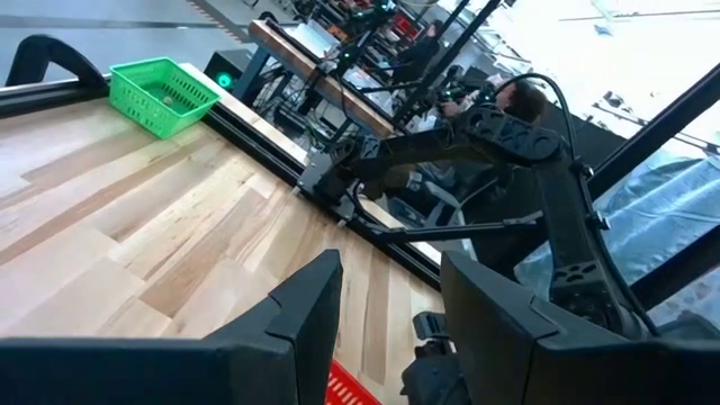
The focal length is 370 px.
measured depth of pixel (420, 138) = 55 centimetres
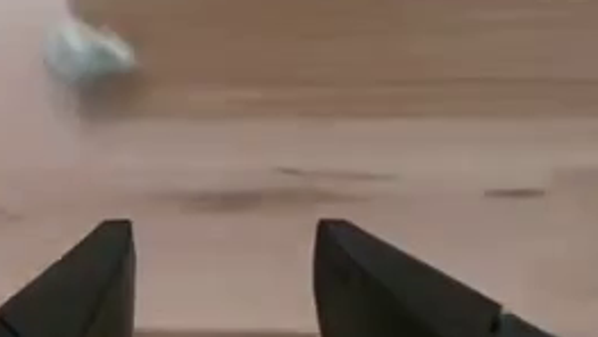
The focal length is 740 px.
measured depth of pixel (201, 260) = 18 centimetres
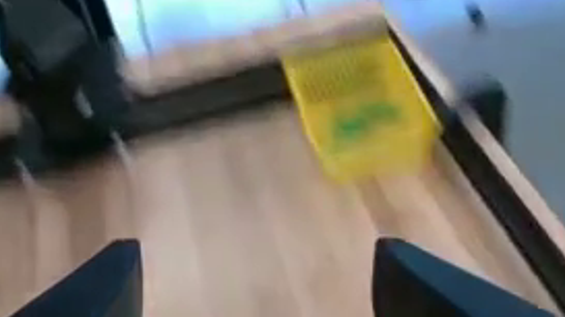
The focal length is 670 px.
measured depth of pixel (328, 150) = 66 centimetres
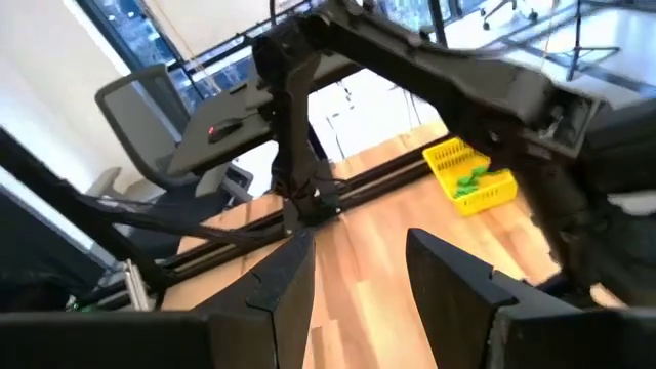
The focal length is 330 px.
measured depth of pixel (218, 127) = 108 centimetres
